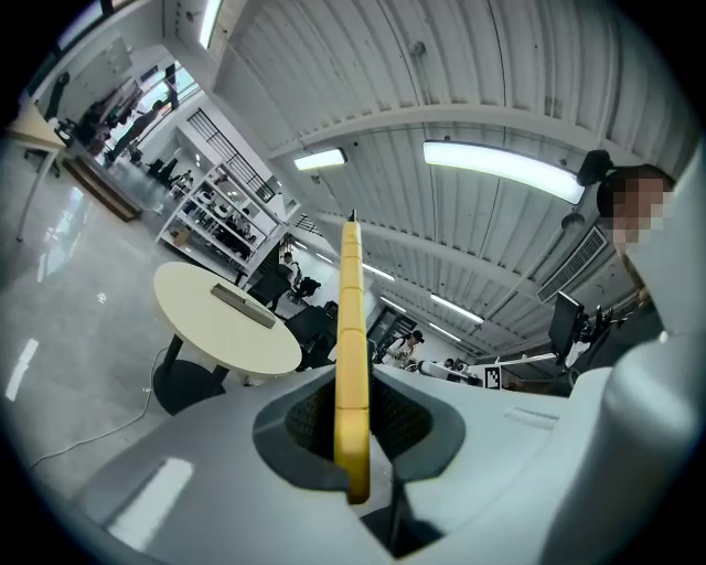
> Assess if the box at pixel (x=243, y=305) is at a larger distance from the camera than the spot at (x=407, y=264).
No
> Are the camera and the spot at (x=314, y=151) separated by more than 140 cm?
Yes
